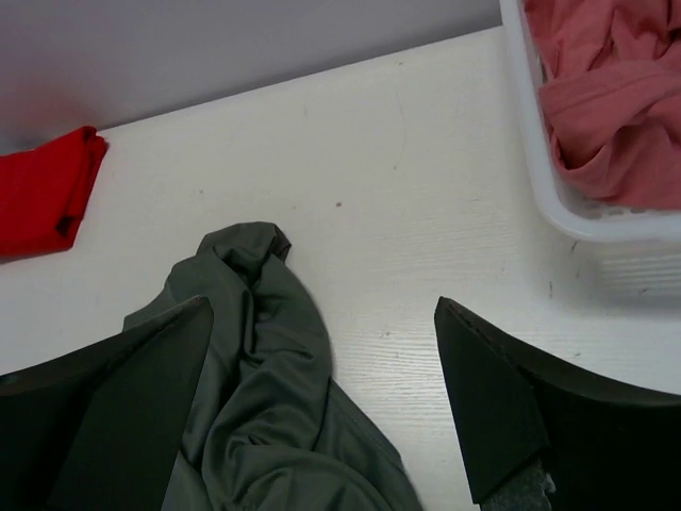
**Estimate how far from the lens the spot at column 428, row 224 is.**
About 16.2 inches from the camera.

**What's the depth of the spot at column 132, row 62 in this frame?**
22.8 inches from the camera.

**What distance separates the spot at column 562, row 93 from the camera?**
Approximately 11.9 inches.

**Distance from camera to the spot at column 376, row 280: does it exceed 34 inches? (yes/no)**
no

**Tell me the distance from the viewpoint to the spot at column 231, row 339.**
15.9 inches or so.

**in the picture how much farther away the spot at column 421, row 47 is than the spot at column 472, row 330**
by 15.9 inches

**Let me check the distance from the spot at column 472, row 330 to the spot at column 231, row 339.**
~13.0 inches

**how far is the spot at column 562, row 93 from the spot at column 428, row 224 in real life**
Around 6.3 inches.

